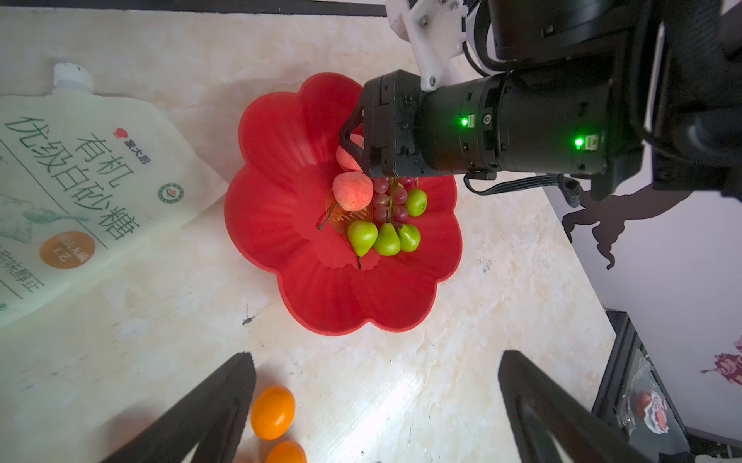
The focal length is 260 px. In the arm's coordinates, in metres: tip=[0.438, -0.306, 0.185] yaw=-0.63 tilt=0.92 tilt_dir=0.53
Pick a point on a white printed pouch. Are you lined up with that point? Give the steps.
White printed pouch: at (80, 180)
Spot straight below the gripper: (284, 341)
Error right in the image ≈ -0.159 m
Error up in the image ≈ 0.107 m
Image right, in the arm's axes = (cos(yaw), sin(yaw)) = (cos(-0.63), sin(-0.63)) = (0.808, -0.589)
Image up, in the arm's axes = (-sin(yaw), cos(yaw)) = (0.589, 0.808)
Move = error right · image right + error up · image up = -0.159 · (0.808, -0.589) + 0.107 · (0.589, 0.808) = (-0.065, 0.180) m
Goal = tip + move = (0.438, -0.306) + (-0.065, 0.180) = (0.373, -0.126) m
Length of the move = √((-0.065)² + 0.180²) = 0.191 m
Lined up (within 0.02 m)? 0.191 ≥ 0.02, so no
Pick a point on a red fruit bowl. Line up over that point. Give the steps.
Red fruit bowl: at (281, 160)
Spot straight below the gripper: (284, 341)
Error right in the image ≈ -0.025 m
Error up in the image ≈ 0.157 m
Image right, in the arm's axes = (cos(yaw), sin(yaw)) = (cos(-0.63), sin(-0.63)) = (0.808, -0.589)
Image up, in the arm's axes = (-sin(yaw), cos(yaw)) = (0.589, 0.808)
Move = error right · image right + error up · image up = -0.025 · (0.808, -0.589) + 0.157 · (0.589, 0.808) = (0.072, 0.142) m
Goal = tip + move = (0.438, -0.306) + (0.072, 0.142) = (0.510, -0.164) m
Length of the move = √(0.072² + 0.142²) = 0.159 m
Lined up to begin with (within 0.02 m)? 0.159 ≥ 0.02, so no
